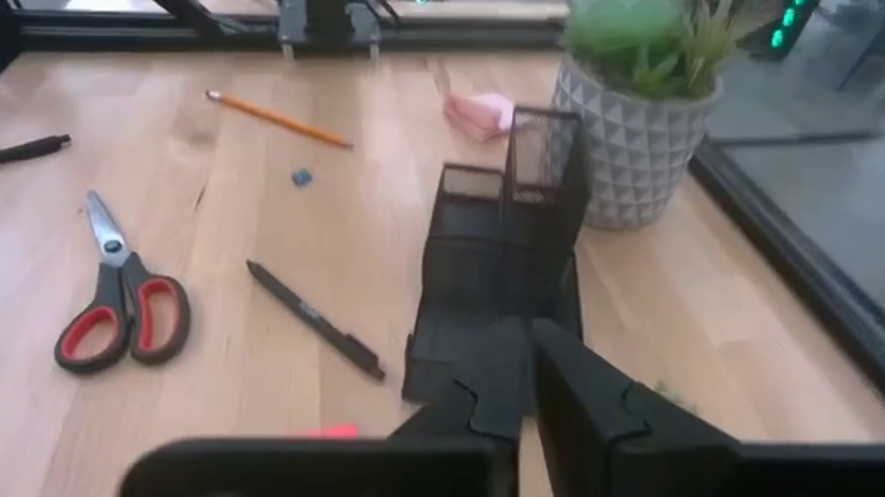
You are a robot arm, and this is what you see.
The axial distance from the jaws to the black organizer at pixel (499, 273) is twenty-three centimetres.
